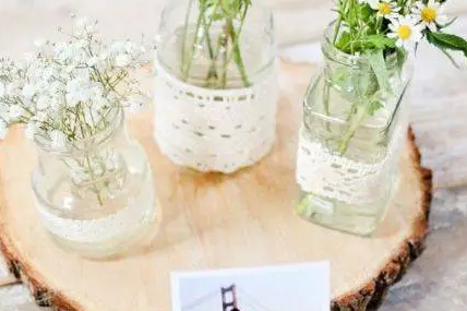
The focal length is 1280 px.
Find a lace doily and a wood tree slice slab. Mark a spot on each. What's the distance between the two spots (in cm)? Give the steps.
Lace doily: at (214, 122), depth ≈ 91.6 cm
Wood tree slice slab: at (202, 235), depth ≈ 91.2 cm
Difference across the image ≈ 8.0 cm
Depth difference = 91.6 − 91.2 = 0.4 cm
Total distance = √(difference across the image² + depth difference²) = √(8.0² + 0.4²) = 8.0 cm
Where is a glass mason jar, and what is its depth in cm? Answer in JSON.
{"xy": [215, 62], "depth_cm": 91.3}
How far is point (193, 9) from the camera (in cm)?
89.6
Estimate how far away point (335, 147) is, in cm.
87.0
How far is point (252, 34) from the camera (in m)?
0.912
